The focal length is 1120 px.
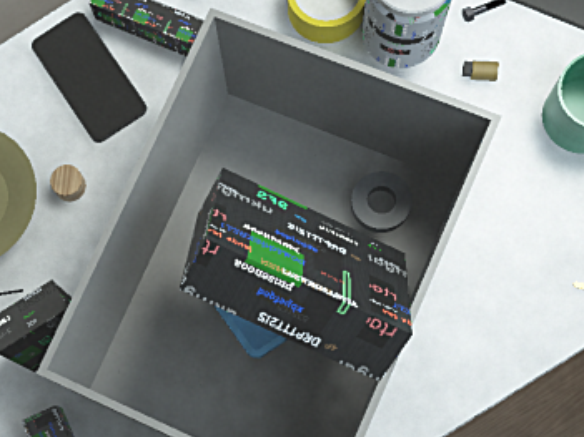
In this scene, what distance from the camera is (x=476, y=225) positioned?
1.294m

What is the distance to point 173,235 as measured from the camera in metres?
1.291

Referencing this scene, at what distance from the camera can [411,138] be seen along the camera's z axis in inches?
48.28

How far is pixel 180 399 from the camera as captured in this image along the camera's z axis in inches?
48.97

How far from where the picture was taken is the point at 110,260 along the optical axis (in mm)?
1106

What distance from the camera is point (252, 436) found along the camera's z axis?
123.4cm

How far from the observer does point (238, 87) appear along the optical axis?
50.96 inches

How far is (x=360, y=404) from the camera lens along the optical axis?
124.2cm

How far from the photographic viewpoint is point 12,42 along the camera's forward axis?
53.37 inches
